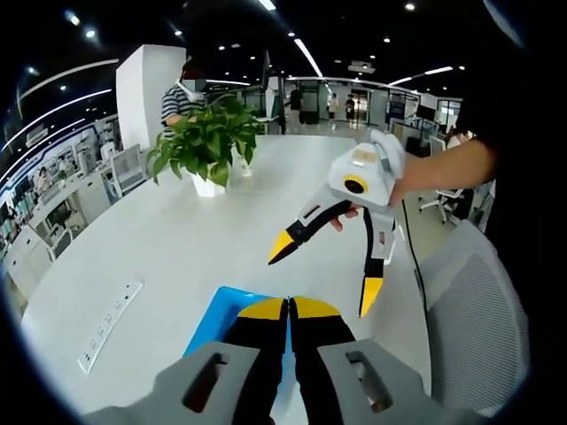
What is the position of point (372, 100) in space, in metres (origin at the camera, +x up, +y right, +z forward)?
(3.573, 2.737, 4.707)

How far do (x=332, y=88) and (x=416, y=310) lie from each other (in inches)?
251.04

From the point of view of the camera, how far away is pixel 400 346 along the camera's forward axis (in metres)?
0.197

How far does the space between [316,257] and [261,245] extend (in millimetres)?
126

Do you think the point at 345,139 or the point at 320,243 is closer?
the point at 320,243

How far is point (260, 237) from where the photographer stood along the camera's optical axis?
1.456ft

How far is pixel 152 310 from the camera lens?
0.832ft

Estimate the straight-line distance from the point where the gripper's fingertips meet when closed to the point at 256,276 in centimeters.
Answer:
24.6

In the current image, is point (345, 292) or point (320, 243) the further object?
point (320, 243)

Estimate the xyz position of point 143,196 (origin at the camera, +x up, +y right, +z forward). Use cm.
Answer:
(7.7, -66.7, 68.0)

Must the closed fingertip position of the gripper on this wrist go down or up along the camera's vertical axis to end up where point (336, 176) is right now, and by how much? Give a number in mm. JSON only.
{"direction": "up", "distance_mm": 98}

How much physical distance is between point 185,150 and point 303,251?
43.5 centimetres

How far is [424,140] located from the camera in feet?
11.986

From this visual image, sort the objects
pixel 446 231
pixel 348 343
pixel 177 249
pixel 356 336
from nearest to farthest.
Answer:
pixel 348 343 < pixel 356 336 < pixel 177 249 < pixel 446 231

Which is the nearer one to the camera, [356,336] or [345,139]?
[356,336]

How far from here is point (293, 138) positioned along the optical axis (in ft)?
4.850

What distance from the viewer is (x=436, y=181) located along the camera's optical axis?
213 mm

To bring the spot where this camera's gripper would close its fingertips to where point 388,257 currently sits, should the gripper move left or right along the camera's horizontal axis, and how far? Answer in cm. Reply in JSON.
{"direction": "right", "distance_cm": 11.8}

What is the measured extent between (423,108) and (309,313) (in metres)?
5.288

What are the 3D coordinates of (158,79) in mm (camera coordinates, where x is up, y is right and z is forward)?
(2100, -2017, 1829)

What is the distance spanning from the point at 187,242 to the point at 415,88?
6.840m

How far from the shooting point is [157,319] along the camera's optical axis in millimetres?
241

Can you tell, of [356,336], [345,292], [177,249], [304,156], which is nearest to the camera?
[356,336]

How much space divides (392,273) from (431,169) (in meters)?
0.223

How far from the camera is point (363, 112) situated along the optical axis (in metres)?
5.054

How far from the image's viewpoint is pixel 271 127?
2.187 metres

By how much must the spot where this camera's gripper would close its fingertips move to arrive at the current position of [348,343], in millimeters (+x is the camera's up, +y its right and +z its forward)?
(10, 19, -62)
